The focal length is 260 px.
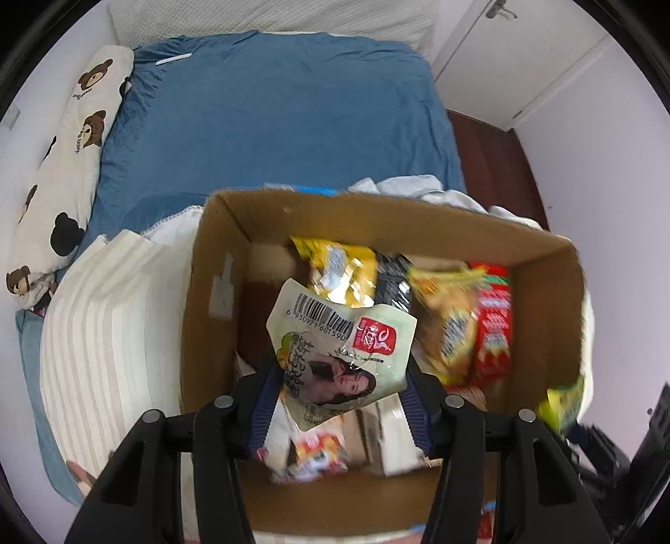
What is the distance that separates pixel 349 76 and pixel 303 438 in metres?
1.000

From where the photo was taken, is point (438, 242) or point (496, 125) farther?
point (496, 125)

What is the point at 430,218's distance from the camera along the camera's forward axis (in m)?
0.170

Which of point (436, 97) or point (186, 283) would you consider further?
point (436, 97)

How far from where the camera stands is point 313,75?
672 mm

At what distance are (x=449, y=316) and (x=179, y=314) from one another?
24.7 centimetres

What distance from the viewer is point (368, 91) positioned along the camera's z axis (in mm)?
687

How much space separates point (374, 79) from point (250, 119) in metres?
0.468

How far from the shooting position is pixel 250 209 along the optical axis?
171mm

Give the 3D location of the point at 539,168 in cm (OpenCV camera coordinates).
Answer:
(147.4, -82.5, 125.3)

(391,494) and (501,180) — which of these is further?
(501,180)

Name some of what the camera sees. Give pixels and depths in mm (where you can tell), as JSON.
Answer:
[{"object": "cardboard box", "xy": [217, 260], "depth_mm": 177}, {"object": "pale pouch", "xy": [335, 347], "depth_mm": 91}, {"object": "bear-print pillow", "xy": [71, 168]}]

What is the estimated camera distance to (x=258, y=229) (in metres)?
0.208

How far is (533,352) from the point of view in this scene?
0.218m

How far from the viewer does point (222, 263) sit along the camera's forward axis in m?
0.186

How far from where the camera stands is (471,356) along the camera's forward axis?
0.236 meters

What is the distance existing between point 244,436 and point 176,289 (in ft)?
0.660

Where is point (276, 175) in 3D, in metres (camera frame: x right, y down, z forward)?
(-0.149, -0.280, 0.614)
